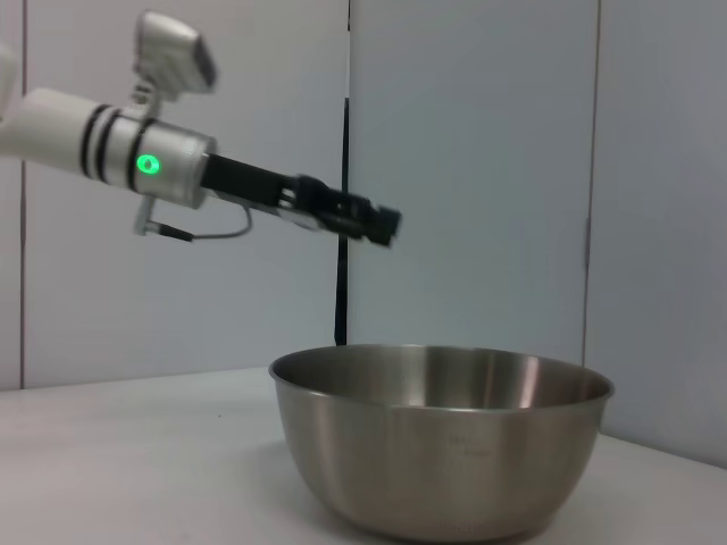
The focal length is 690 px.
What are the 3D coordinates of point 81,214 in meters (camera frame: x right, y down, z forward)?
(-0.347, -0.072, 0.830)

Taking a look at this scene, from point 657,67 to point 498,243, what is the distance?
9.71 inches

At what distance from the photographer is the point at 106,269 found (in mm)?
852

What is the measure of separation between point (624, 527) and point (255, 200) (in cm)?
35.0

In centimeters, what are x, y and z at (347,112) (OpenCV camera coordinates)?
(-3.6, -23.8, 101.6)

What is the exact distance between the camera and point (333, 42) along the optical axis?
1002 mm

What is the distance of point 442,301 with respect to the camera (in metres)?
0.859

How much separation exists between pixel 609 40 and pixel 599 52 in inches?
0.59

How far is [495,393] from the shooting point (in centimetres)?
55.7

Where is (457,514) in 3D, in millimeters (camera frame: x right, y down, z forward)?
(49, 136, 391)

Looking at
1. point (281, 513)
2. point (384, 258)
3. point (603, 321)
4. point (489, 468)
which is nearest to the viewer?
point (489, 468)

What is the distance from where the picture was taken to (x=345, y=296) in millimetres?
1030

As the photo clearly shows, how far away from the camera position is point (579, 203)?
0.688 meters

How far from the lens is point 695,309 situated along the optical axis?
1.959ft

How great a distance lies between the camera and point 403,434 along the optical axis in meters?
0.382

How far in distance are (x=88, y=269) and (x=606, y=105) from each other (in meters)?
0.614

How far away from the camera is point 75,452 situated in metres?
0.575

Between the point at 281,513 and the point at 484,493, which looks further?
the point at 281,513

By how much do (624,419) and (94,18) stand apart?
28.95 inches

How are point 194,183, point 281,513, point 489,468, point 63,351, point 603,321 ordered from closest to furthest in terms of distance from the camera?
point 489,468 < point 281,513 < point 194,183 < point 603,321 < point 63,351

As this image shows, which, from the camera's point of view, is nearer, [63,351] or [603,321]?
[603,321]

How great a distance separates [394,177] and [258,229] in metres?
0.203
